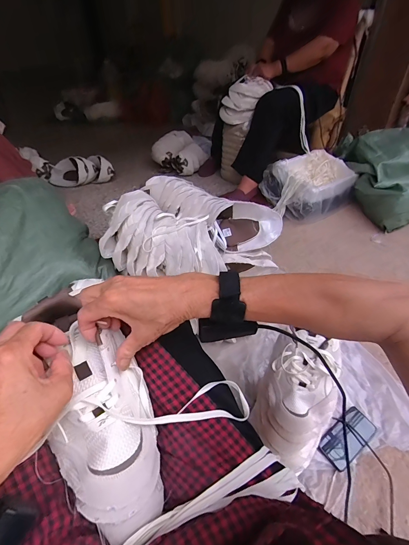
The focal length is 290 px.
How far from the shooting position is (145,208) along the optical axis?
0.83m

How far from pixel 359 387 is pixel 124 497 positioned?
0.72 m

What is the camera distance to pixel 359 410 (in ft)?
2.54

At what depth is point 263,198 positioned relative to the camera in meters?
1.35

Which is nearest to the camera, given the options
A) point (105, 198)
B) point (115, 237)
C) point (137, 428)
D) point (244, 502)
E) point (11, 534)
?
point (11, 534)

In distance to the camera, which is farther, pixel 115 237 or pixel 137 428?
pixel 115 237

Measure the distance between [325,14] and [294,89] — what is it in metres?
0.39

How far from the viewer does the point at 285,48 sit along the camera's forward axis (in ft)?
4.29

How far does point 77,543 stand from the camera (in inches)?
11.50

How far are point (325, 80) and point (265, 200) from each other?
0.55 meters

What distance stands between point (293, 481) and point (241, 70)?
2.21 meters

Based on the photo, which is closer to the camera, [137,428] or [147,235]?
[137,428]

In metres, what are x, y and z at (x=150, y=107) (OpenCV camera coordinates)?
(-0.407, -1.235, 2.169)

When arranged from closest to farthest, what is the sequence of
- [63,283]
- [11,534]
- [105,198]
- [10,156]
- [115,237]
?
[11,534] → [63,283] → [115,237] → [10,156] → [105,198]

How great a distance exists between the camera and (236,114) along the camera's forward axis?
1285 mm

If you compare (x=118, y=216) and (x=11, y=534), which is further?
(x=118, y=216)

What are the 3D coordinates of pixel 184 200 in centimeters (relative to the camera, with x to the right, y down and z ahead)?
(-6.5, -23.2, 93.4)

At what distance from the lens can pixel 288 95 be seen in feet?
4.09

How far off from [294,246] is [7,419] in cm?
111.0

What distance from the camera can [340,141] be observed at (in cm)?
153.7

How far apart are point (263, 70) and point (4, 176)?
1.13 metres

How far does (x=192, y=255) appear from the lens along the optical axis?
78.4cm

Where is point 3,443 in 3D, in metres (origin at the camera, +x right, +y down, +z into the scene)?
(-0.155, 0.132, 0.224)
